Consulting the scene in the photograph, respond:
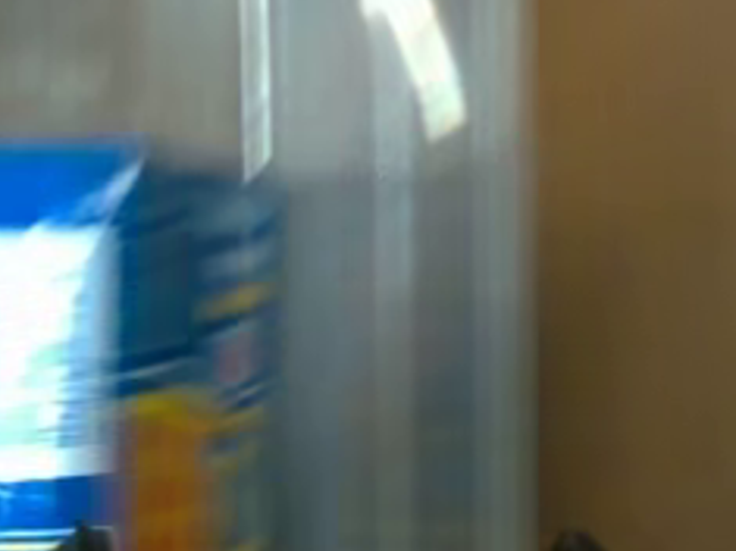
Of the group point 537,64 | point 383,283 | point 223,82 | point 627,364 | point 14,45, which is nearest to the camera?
point 14,45

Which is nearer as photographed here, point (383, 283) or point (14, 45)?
point (14, 45)

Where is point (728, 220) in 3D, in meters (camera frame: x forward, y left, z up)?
(0.344, -0.120, 0.019)

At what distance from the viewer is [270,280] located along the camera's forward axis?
269 mm

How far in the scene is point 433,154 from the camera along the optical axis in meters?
0.29

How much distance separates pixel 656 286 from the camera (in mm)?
331

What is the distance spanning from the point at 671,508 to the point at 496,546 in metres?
0.07

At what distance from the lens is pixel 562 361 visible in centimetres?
31.5

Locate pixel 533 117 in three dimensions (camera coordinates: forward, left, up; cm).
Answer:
(30.6, -5.0, 4.8)

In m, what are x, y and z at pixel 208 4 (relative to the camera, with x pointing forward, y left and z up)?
(0.257, 0.041, 0.070)

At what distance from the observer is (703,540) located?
0.35 metres

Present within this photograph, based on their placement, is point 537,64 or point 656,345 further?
point 656,345

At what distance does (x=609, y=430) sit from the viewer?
1.067ft

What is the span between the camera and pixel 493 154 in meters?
0.30

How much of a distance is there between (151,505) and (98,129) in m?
0.09

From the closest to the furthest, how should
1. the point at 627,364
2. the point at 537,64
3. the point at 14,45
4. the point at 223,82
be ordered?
1. the point at 14,45
2. the point at 223,82
3. the point at 537,64
4. the point at 627,364

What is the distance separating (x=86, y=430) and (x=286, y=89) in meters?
0.11

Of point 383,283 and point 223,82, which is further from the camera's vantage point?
point 383,283

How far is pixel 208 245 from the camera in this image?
22.1 centimetres

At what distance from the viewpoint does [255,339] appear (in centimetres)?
23.5

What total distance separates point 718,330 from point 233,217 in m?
0.19

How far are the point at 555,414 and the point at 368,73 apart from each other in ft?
0.39

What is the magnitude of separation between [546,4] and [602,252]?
0.256ft
